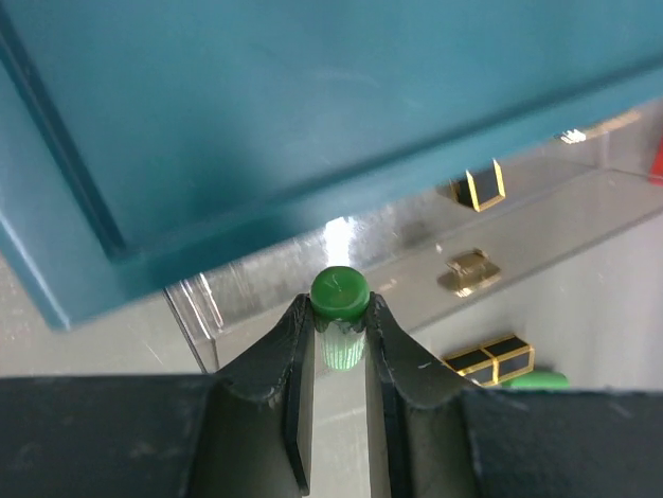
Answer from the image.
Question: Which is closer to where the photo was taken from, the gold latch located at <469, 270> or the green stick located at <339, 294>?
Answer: the green stick

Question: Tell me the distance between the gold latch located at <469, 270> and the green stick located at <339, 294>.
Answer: approx. 14.7 cm

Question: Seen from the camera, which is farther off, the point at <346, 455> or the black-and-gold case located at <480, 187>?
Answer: the point at <346, 455>

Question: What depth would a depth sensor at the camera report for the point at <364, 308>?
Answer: approx. 12.9 cm

